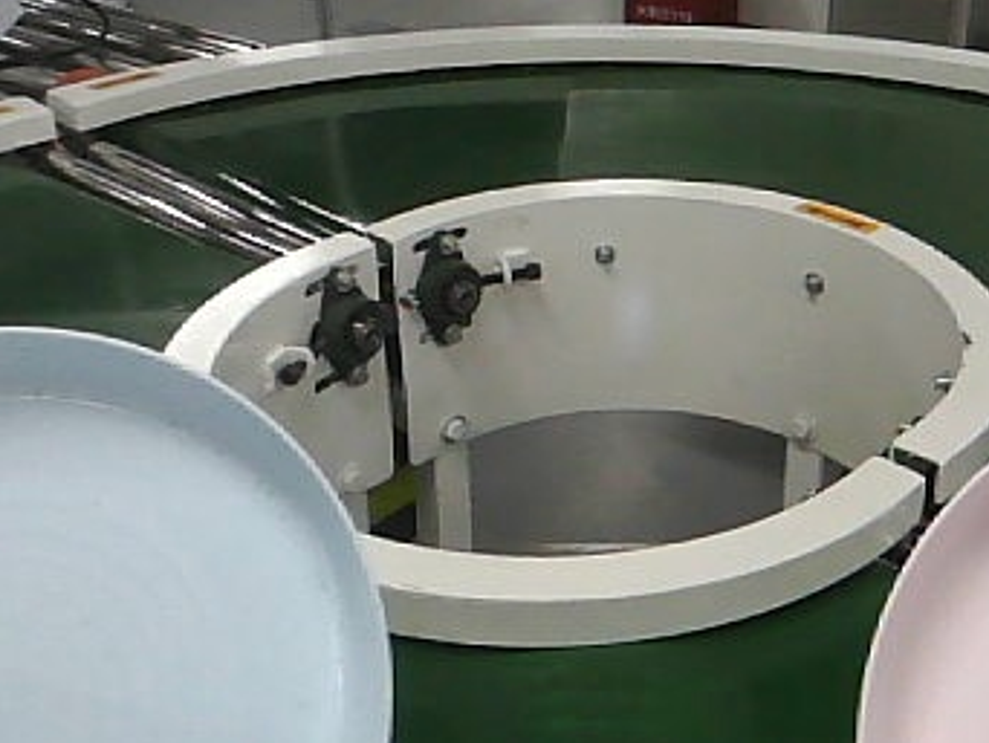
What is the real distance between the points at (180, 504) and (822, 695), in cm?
47.7
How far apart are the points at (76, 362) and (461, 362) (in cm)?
95.1
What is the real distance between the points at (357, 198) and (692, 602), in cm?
75.8
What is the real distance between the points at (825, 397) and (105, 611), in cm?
99.2
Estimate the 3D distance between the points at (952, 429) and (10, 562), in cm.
67.2
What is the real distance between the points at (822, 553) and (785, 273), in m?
0.504
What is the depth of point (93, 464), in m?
0.364
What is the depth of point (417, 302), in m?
1.244
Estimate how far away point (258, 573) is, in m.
0.362
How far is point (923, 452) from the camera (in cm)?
91.3
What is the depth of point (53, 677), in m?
0.346
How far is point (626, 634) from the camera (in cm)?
78.3
